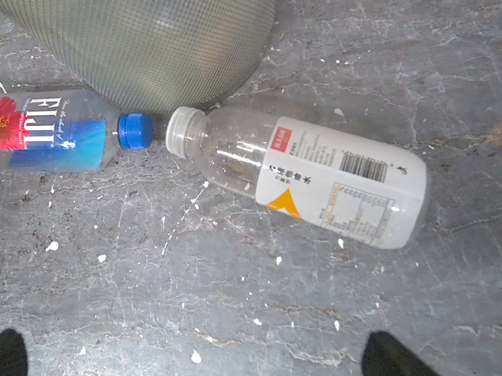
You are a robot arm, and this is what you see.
<question>If someone said the camera shows the white-label bottle @ [350, 184] on the gripper's right, would you disagree or agree?</question>
<answer>agree</answer>
<question>If the blue cap @ [136, 135] were slid straight toward the white-label bottle @ [350, 184], would it move right or left across the image?</question>
<answer>right</answer>
